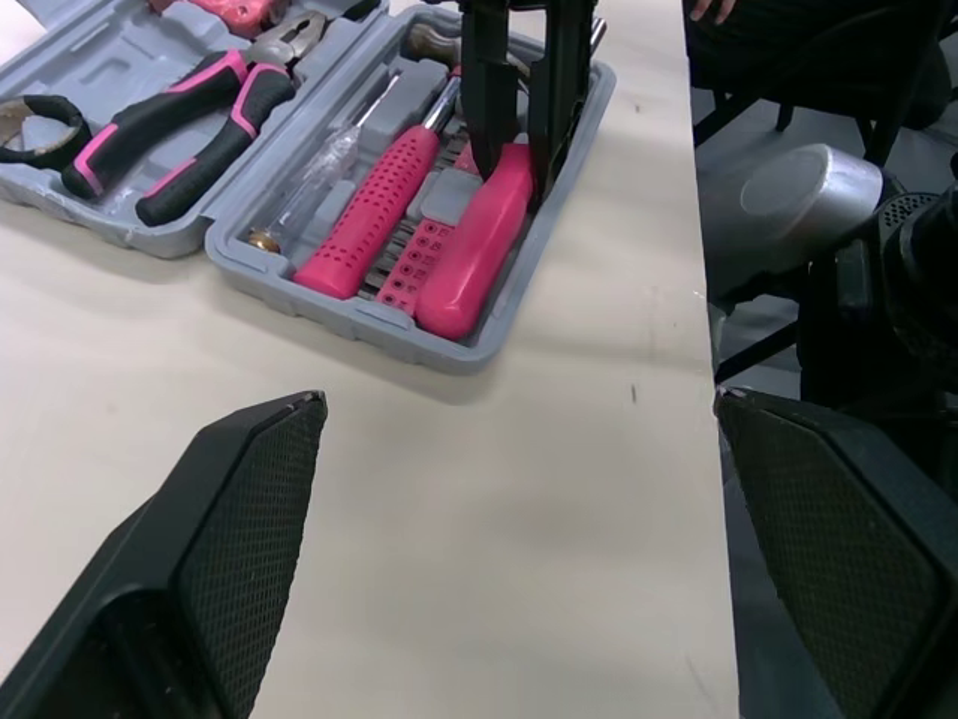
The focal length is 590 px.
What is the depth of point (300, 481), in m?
0.090
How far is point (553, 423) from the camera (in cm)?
21.8
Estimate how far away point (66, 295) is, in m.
0.222
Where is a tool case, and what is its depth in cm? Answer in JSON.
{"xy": [108, 53], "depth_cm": 27.4}
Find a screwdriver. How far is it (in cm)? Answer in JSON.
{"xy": [337, 268], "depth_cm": 21.8}
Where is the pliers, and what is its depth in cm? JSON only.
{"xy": [250, 78], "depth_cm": 26.5}
